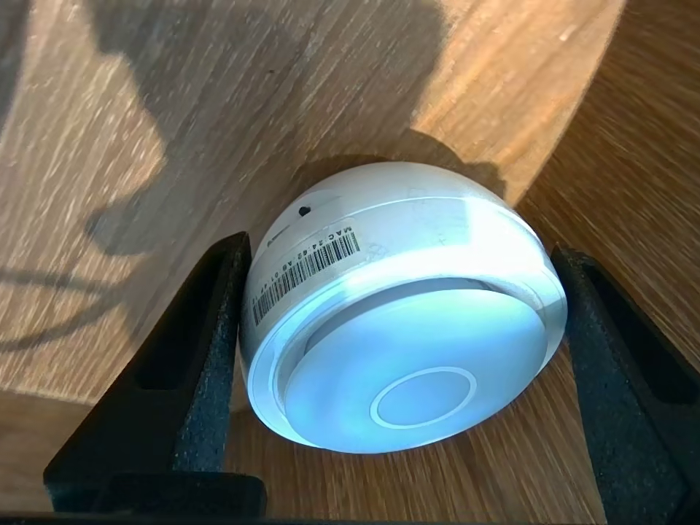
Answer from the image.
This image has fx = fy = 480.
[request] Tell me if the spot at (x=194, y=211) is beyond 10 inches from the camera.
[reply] no
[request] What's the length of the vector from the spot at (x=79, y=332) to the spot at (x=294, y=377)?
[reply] 5 inches
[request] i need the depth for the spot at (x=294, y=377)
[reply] 4 inches
